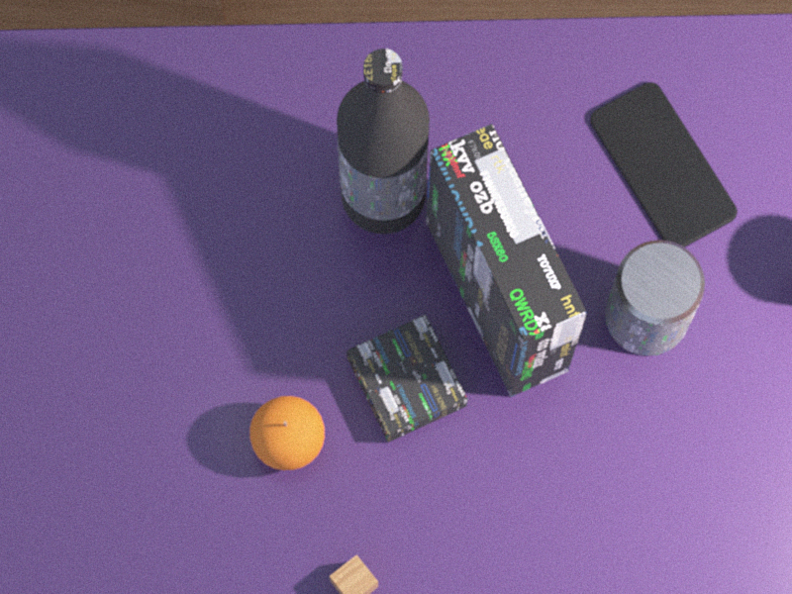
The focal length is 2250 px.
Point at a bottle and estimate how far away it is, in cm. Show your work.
Location: (383, 148)
Edge pixels: (338, 141), (428, 141)
Size in pixels = 428 - 338 = 90 px
True size ≈ 7.3 cm
Depth = focal length · true size / size in pixels = 2250 · 7.3 / 90 = 182.5 cm
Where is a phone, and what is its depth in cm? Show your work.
Location: (663, 165)
Edge pixels: (620, 97), (706, 235)
Size in pixels = √((706 - 620)² + (235 - 97)²) = 163 px
True size ≈ 14.9 cm
Depth = focal length · true size / size in pixels = 2250 · 14.9 / 163 = 205.7 cm
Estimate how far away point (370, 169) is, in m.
1.847
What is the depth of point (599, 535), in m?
1.932
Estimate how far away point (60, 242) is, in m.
2.004
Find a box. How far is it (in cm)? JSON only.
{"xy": [502, 260], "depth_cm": 180.1}
